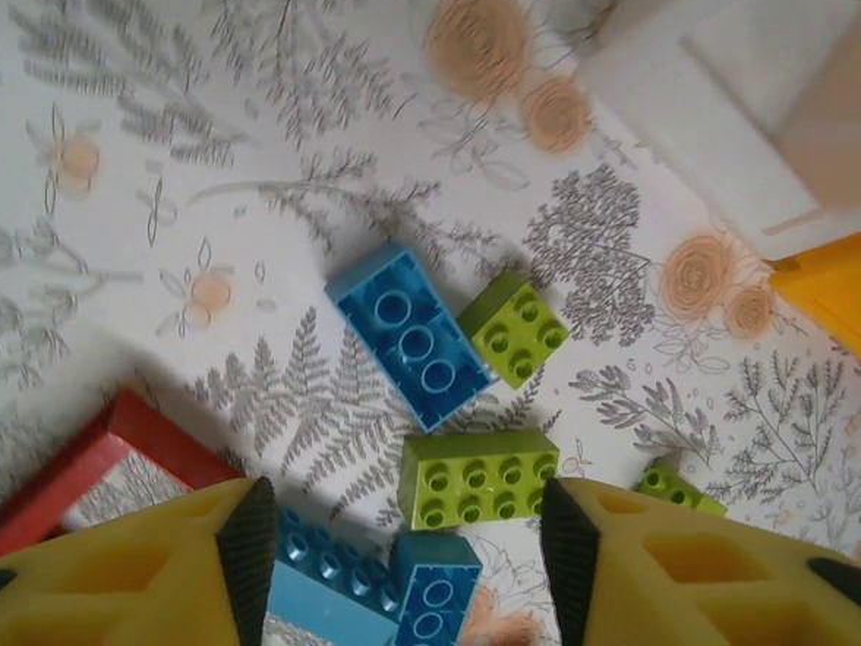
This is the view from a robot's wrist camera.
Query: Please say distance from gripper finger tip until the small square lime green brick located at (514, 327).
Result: 13 centimeters
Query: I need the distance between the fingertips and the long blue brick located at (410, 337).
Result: 11 centimeters
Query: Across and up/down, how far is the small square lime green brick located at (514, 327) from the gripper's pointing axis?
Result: 4 centimeters to the right, 3 centimeters down
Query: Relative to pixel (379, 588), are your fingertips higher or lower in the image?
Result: higher
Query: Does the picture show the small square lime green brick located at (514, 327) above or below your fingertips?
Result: above
